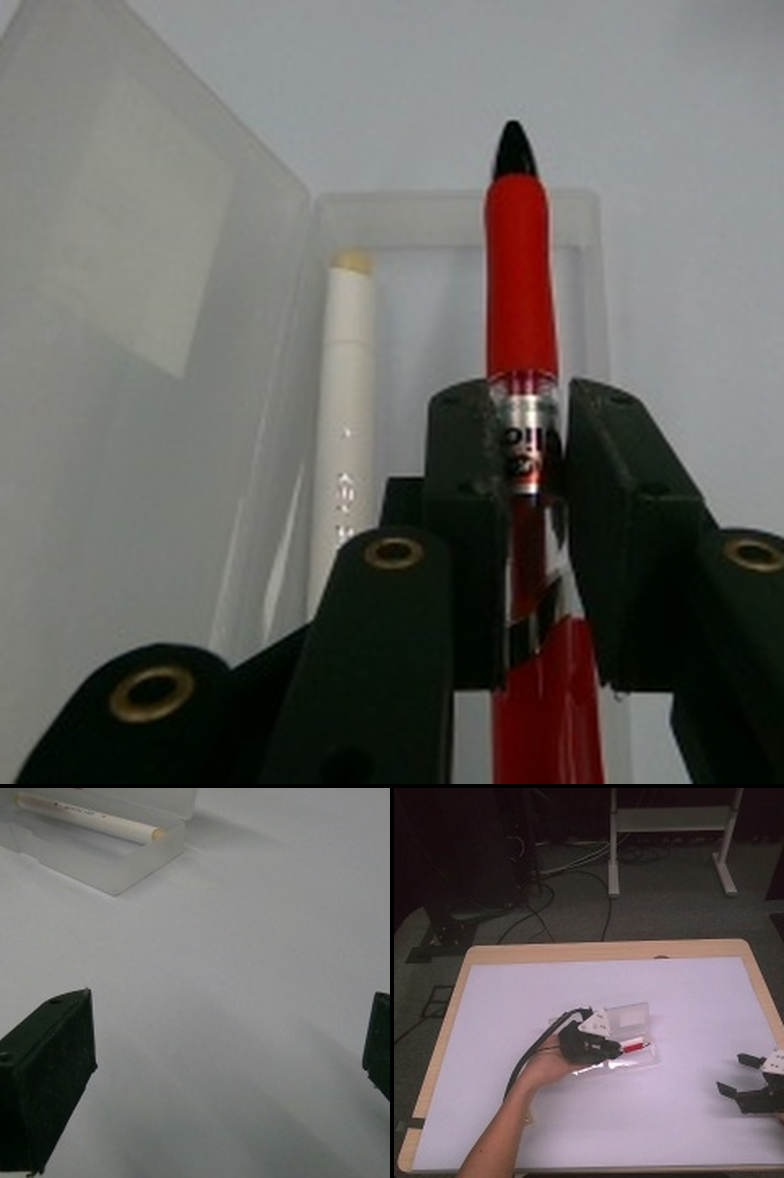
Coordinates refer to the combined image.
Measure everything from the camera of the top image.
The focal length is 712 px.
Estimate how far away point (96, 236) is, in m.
0.126
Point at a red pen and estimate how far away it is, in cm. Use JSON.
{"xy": [521, 259], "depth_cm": 10.0}
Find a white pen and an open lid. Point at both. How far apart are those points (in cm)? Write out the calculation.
White pen: pixel (341, 393), depth ≈ 16.3 cm
Open lid: pixel (53, 377), depth ≈ 11.5 cm
Difference in the image plane ≈ 3.9 cm
Depth difference = 16.3 - 11.5 = 4.8 cm
Straight-line distance = √(difference in the image plane² + depth difference²) = √(3.9² + 4.8²) = 6.2 cm
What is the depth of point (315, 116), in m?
0.226
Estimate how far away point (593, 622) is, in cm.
8.1
